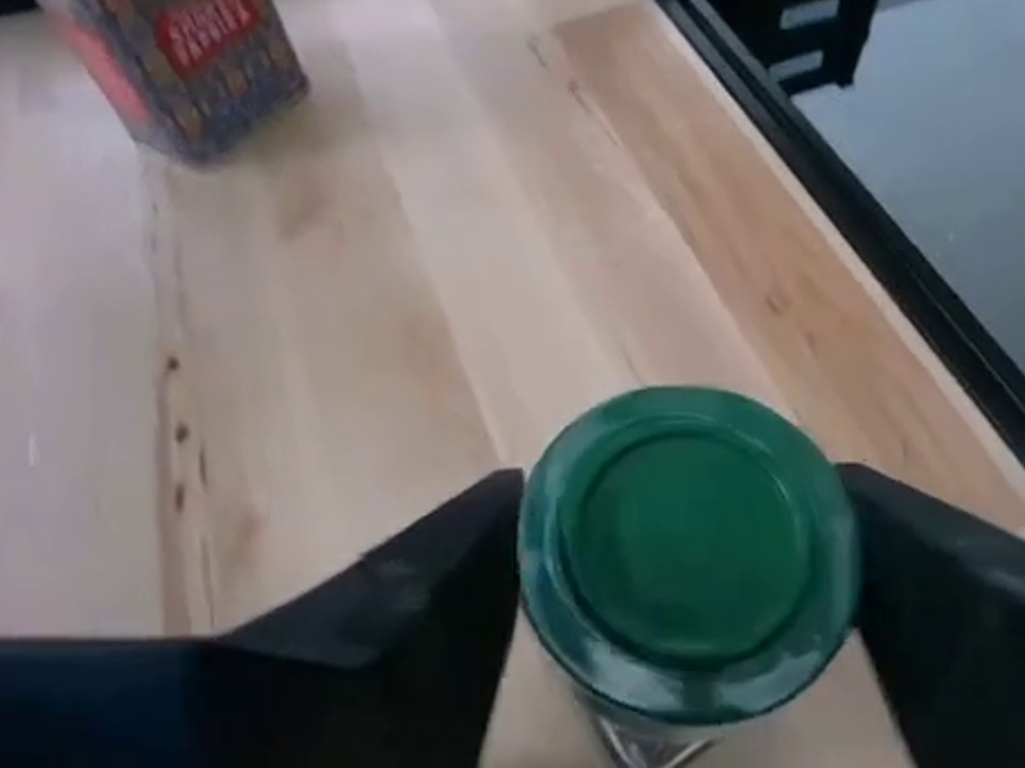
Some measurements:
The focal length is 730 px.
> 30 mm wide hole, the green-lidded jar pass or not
no
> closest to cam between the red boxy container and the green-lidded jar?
the green-lidded jar
